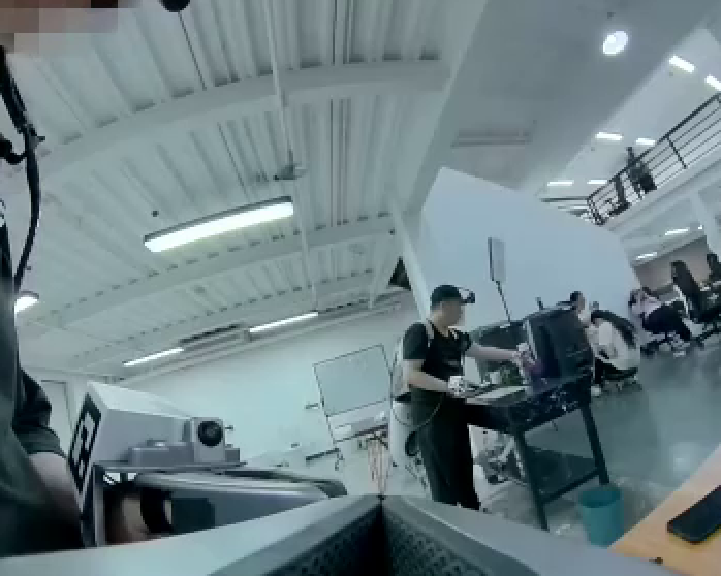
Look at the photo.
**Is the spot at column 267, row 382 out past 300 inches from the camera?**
nope

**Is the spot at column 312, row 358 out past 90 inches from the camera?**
yep

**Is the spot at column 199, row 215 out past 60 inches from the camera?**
yep

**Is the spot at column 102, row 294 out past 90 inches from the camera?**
yep

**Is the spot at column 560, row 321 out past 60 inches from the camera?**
yep

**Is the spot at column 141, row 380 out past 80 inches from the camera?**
yep

